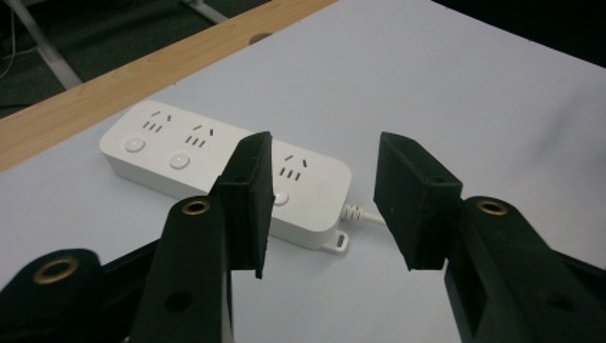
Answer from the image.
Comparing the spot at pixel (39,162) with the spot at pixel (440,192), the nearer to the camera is the spot at pixel (440,192).
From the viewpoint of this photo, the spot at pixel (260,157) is 0.095 meters away.
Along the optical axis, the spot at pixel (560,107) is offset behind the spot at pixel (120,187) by 0.081 meters.
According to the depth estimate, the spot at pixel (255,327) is 0.205 meters from the camera.
